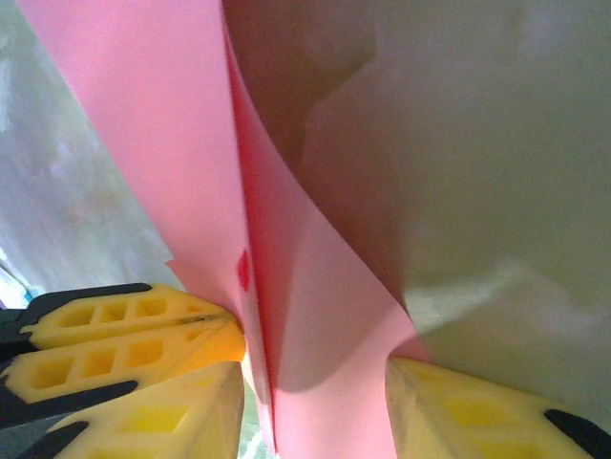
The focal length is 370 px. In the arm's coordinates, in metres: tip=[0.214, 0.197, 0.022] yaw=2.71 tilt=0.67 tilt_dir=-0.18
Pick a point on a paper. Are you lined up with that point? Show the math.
Paper: at (143, 64)
Going straight down, the gripper lands at: (339, 346)
Error right in the image ≈ -0.060 m
Error up in the image ≈ 0.066 m
Image right, in the arm's axes = (cos(yaw), sin(yaw)) = (cos(2.71), sin(2.71)) = (-0.908, 0.418)
Image up, in the arm's axes = (-sin(yaw), cos(yaw)) = (-0.418, -0.908)
Move = error right · image right + error up · image up = -0.060 · (-0.908, 0.418) + 0.066 · (-0.418, -0.908) = (0.027, -0.085) m
New position = tip + move = (0.214, 0.197) + (0.027, -0.085) = (0.241, 0.112) m
Length of the move = √(0.027² + (-0.085)²) = 0.089 m
Lined up (within 0.02 m)? 0.089 ≥ 0.02, so no
